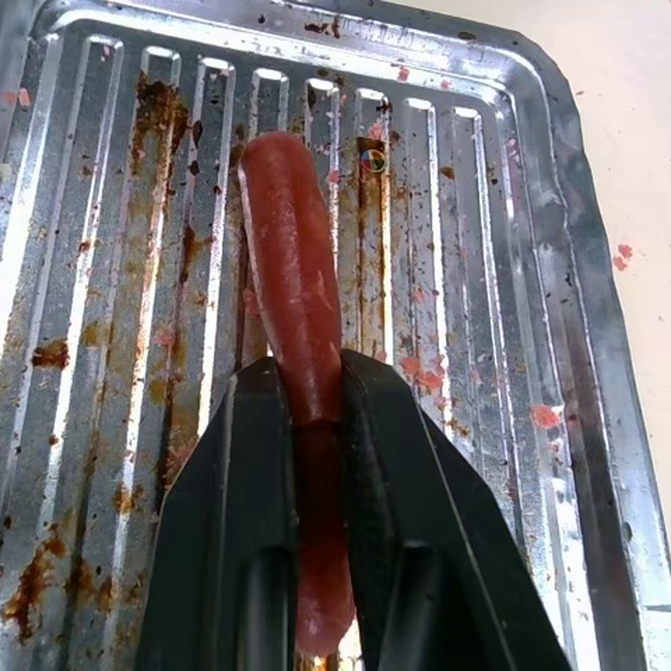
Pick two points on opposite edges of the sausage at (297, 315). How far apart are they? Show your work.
True size ≈ 9.3 cm
Edges: (275, 132), (338, 641)
Size in pixels = sqrt((338 - 275)^2 + (641 - 132)^2) = 513 px
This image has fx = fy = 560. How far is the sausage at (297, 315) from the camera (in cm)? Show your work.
Depth = focal length * true size / size in pixels = 560 * 9.3 / 513 = 10.2 cm
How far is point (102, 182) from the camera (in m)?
0.122
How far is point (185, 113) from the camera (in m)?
0.130
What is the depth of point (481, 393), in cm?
12.5
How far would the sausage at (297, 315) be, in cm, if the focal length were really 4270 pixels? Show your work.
Depth = focal length * true size / size in pixels = 4270 * 9.3 / 513 = 77.4 cm
